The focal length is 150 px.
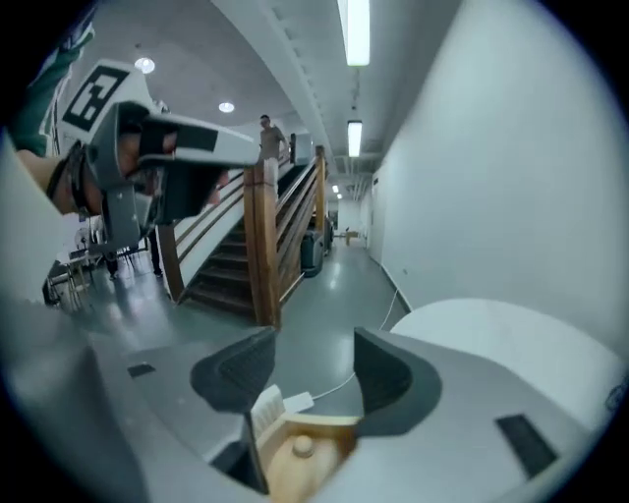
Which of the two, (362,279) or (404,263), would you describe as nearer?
(404,263)

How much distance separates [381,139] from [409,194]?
181.4 centimetres

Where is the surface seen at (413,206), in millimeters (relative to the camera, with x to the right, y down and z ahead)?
(1057, -510, 1395)

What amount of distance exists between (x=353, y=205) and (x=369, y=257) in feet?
5.48

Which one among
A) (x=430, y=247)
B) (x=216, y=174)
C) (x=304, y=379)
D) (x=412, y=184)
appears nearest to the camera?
(x=216, y=174)

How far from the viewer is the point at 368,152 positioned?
8.888 feet

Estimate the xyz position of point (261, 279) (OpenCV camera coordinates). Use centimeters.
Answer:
(-38.4, 18.4, 102.9)

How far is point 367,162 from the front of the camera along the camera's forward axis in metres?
3.29

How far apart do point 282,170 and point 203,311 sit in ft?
12.48

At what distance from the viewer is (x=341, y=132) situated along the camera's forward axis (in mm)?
2271

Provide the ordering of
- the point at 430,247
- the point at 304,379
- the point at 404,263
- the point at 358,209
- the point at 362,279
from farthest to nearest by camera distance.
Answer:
1. the point at 358,209
2. the point at 362,279
3. the point at 404,263
4. the point at 430,247
5. the point at 304,379

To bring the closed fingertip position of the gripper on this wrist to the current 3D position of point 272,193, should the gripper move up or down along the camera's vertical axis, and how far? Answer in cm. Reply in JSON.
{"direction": "up", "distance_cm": 47.6}

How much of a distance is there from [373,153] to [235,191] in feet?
9.38

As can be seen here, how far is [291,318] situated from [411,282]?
51.42 inches

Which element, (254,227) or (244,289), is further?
(244,289)

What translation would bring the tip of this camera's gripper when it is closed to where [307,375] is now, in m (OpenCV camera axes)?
(-0.047, 0.755, 0.717)

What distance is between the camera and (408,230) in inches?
60.80

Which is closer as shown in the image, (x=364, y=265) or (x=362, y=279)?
(x=362, y=279)

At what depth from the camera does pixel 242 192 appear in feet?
8.24

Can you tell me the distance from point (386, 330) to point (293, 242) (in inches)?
55.92

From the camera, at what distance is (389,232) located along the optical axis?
2303 mm

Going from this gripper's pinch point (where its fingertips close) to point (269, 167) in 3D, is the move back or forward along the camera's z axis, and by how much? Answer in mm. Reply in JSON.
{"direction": "forward", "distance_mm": 776}

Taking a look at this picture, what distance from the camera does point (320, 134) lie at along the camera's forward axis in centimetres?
207.1

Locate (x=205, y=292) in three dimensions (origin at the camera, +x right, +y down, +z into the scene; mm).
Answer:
(-1307, 458, 1517)

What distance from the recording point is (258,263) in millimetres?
1000

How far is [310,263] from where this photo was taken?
7.742ft

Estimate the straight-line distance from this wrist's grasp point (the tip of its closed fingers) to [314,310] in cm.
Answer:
156.2
